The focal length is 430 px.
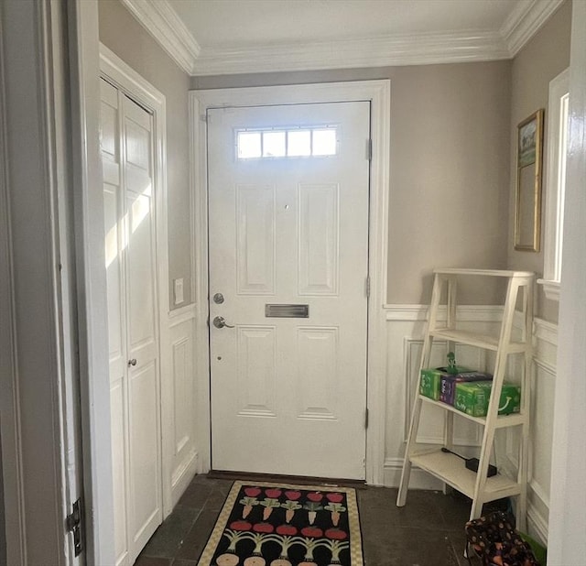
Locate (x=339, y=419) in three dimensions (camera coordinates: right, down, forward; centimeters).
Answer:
(27, 81, 254)

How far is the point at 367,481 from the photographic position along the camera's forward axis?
2.52 metres

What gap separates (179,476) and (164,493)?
18 centimetres

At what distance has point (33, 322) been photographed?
636 millimetres

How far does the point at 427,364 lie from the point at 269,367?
2.95ft

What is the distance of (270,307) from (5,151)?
1.96 m

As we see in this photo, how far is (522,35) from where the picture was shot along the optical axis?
208 cm

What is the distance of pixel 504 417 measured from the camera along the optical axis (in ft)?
6.60

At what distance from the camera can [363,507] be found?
2301 mm

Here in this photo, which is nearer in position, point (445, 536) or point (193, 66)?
point (445, 536)

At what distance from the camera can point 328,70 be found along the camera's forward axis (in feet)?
7.85

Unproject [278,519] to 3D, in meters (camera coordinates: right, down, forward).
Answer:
(-0.07, 1.19, 2.18)

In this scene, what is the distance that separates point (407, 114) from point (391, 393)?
1565mm

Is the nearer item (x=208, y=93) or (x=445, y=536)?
(x=445, y=536)

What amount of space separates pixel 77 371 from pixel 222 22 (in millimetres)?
2017

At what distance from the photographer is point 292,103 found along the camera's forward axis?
2426mm

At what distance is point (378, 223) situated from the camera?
7.90ft

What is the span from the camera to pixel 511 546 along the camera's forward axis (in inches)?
69.5

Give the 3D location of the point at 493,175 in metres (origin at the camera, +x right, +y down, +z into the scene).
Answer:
(1.09, -0.58, 2.34)

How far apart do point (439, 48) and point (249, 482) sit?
264 centimetres
